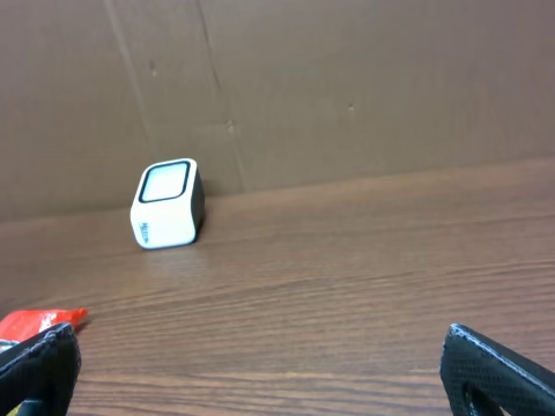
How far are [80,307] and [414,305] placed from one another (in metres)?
0.370

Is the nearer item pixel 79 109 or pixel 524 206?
pixel 524 206

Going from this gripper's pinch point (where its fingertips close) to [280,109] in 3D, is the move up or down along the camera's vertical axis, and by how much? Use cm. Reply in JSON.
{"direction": "up", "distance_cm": 19.0}

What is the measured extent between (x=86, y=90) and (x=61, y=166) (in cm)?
16.6

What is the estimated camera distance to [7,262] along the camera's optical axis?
0.573 meters

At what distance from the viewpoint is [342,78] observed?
55.8cm

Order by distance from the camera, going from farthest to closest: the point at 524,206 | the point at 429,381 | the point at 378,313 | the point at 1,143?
the point at 1,143 > the point at 524,206 > the point at 378,313 > the point at 429,381

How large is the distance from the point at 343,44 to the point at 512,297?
1.268ft

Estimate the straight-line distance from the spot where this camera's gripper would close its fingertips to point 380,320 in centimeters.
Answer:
27.3

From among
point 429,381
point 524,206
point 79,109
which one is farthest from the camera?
point 79,109

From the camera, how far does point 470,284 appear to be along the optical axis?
36.4cm

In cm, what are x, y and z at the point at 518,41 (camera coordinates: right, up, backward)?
(32.1, 22.3, -51.2)

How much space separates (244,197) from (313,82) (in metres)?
0.217

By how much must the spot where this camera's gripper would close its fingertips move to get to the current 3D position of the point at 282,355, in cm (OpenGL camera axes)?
(0.9, -9.3, -22.9)

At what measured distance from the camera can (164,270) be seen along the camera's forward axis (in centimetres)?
47.5

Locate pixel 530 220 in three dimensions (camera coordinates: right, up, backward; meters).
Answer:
(0.287, -0.014, -0.439)

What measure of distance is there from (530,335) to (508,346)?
2.2cm

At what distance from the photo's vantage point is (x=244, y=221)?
1.848 feet

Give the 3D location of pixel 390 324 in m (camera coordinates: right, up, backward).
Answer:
(0.099, -0.102, -0.336)

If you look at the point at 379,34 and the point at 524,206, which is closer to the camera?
the point at 524,206

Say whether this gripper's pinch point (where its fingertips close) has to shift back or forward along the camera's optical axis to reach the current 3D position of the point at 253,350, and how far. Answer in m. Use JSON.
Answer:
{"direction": "forward", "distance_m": 0.240}

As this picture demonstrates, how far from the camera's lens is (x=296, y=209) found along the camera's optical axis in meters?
0.565

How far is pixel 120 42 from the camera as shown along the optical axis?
56.9cm

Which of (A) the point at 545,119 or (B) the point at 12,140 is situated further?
(B) the point at 12,140

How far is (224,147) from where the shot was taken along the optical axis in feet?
2.067

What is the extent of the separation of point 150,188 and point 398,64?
15.74 inches

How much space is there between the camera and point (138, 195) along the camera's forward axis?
53.6 cm
